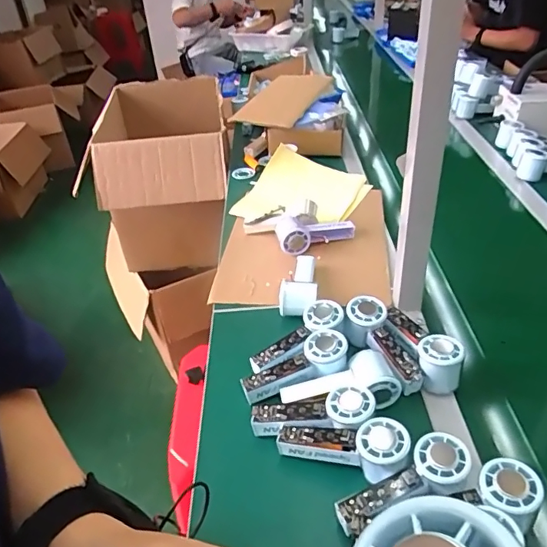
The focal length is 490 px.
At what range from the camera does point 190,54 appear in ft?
8.61

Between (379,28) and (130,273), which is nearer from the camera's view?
(130,273)

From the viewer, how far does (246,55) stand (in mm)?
2077

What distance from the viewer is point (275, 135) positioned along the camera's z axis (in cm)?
120.5

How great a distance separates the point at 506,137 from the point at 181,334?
1.02 m

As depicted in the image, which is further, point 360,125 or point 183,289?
point 360,125

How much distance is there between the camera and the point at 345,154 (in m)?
1.21

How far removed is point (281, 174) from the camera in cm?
113.7

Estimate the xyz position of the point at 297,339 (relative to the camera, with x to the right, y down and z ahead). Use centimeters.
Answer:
(3.4, 9.4, 69.3)

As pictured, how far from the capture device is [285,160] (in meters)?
1.18

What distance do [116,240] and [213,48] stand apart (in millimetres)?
1593

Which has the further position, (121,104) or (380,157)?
(380,157)

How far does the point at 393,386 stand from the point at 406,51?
1662mm

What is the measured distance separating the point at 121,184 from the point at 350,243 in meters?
0.64

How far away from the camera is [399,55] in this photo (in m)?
1.94

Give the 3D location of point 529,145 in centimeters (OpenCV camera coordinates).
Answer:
(58.2, -29.1, 110.9)

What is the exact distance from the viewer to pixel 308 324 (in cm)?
69.8

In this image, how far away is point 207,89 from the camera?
149.5 cm

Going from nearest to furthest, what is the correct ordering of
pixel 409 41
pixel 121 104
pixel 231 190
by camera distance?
1. pixel 231 190
2. pixel 121 104
3. pixel 409 41

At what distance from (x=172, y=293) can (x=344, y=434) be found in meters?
0.93

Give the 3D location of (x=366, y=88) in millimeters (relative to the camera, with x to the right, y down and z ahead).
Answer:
(453, -896, 2368)

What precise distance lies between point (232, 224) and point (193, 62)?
1.96 metres

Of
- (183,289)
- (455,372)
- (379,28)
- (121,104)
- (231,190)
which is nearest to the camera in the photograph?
(455,372)
